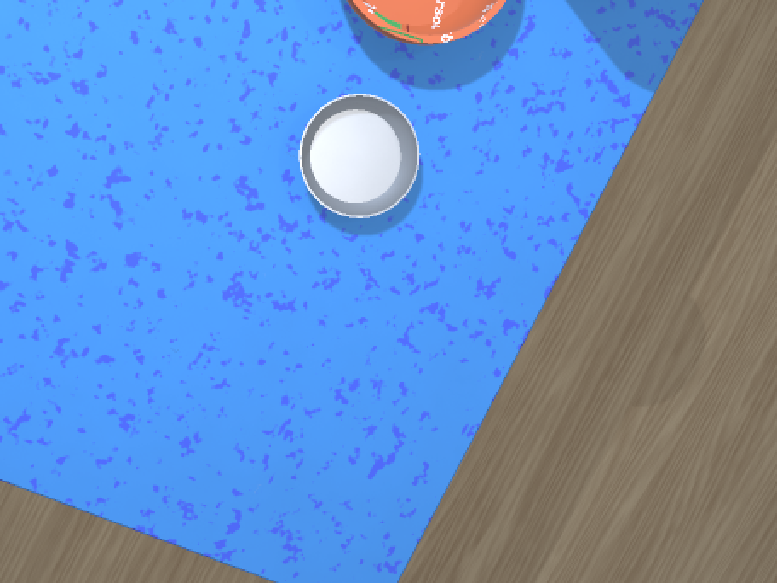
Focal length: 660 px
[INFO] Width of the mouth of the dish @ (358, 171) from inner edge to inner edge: 68 mm
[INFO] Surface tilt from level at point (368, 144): 0°
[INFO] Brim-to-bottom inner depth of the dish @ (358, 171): 12 mm
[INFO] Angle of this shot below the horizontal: 72°
